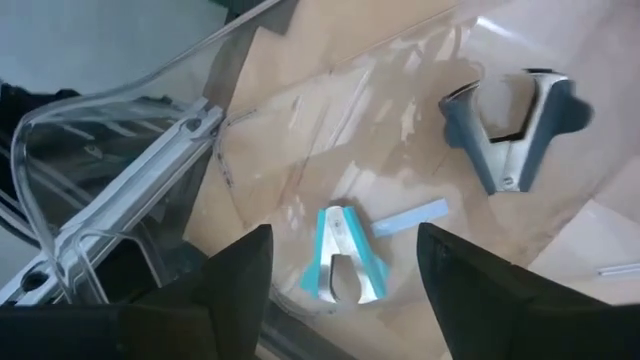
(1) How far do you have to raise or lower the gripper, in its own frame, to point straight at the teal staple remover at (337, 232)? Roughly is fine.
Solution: Down 4 cm
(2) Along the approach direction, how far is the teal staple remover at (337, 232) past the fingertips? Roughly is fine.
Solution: Around 7 cm
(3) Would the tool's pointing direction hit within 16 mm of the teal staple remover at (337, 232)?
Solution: No
